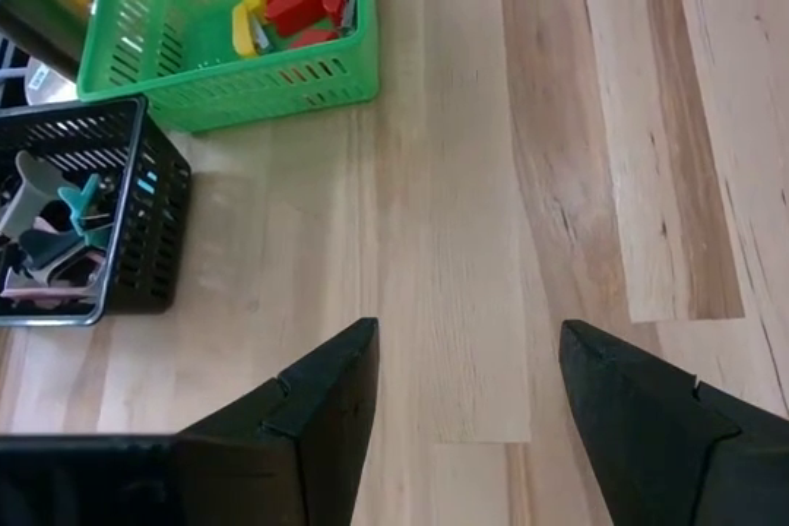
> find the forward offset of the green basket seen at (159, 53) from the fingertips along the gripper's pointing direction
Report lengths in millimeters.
Close to 215 mm.
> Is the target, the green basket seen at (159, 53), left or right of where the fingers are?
The answer is left.
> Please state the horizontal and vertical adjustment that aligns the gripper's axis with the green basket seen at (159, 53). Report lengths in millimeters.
You'd move 178 mm to the left and 81 mm up.
